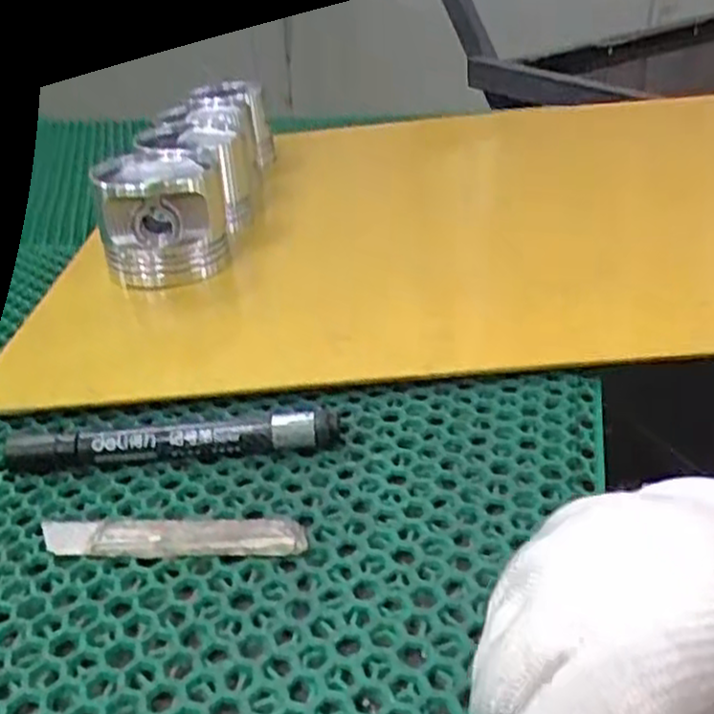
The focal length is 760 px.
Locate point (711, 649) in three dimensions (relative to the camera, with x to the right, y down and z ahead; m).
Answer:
(0.059, 0.048, 0.126)

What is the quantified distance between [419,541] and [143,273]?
0.278m

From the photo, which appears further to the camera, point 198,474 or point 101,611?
point 198,474

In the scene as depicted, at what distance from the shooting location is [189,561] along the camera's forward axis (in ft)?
0.929

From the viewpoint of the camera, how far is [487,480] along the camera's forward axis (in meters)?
0.308

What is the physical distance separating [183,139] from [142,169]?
0.279 feet

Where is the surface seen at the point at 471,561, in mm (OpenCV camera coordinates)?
(41, 74, 276)

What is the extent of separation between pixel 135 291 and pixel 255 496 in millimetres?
220

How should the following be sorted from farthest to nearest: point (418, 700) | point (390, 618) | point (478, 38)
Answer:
point (478, 38) → point (390, 618) → point (418, 700)

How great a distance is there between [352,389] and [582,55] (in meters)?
0.683

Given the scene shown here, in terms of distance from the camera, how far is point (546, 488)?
30.3cm

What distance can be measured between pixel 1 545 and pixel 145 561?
0.204 feet

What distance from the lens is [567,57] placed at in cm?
89.4

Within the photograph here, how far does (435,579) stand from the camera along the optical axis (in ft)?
0.885

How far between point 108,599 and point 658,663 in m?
0.203

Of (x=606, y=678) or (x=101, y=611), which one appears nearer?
(x=606, y=678)

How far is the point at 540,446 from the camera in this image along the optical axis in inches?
12.75

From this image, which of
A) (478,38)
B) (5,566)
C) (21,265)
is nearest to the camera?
(5,566)

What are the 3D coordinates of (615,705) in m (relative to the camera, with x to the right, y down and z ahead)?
(0.041, 0.055, 0.120)

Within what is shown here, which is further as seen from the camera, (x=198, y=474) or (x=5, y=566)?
(x=198, y=474)

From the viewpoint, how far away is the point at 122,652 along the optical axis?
0.254 m

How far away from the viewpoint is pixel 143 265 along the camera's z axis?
1.564ft

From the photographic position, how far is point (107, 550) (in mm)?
288
